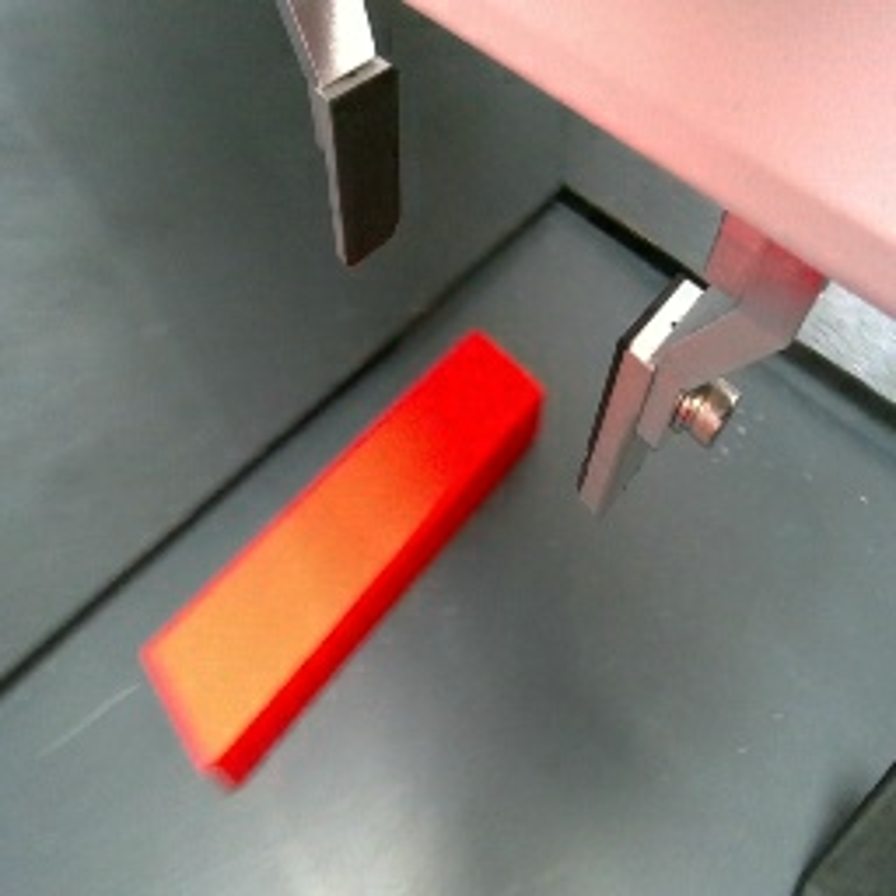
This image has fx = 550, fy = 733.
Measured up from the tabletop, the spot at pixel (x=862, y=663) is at 0.0 in.
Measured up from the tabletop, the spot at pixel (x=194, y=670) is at 0.9 in.
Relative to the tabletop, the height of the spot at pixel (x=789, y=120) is 6.1 in.
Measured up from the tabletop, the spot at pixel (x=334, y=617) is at 0.9 in.
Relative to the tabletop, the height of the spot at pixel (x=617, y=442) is 3.6 in.
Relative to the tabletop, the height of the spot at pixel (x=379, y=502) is 0.9 in.
